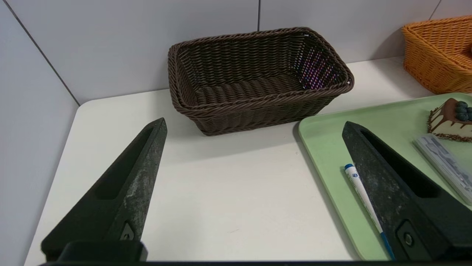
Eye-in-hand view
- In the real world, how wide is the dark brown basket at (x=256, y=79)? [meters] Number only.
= 0.19
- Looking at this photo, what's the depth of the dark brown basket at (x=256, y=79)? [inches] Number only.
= 21
